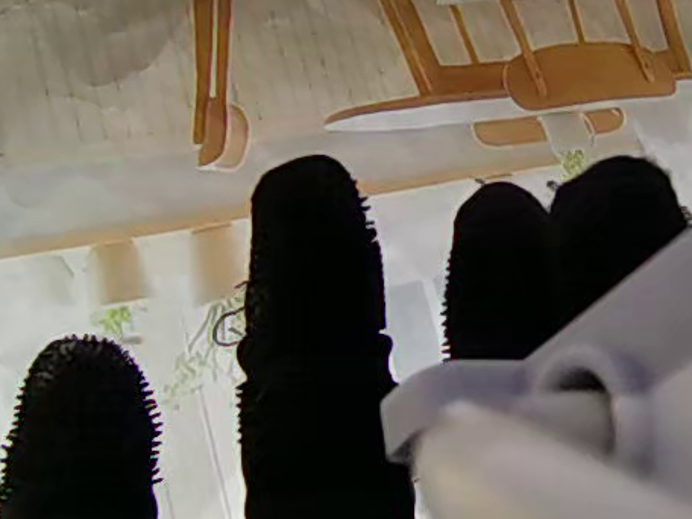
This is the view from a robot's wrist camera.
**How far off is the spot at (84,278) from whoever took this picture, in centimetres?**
56.9

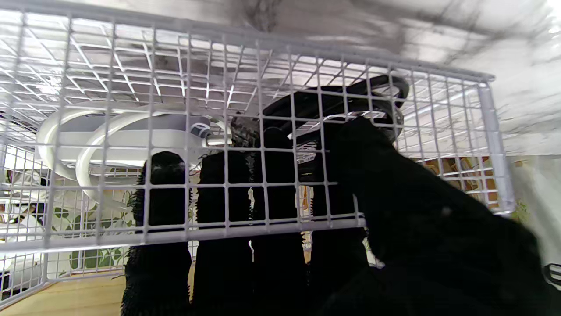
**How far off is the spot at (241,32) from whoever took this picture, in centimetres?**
12.5

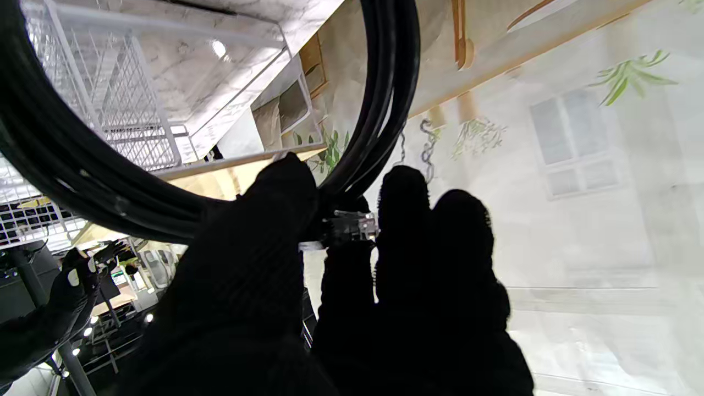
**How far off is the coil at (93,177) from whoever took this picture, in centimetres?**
8.3

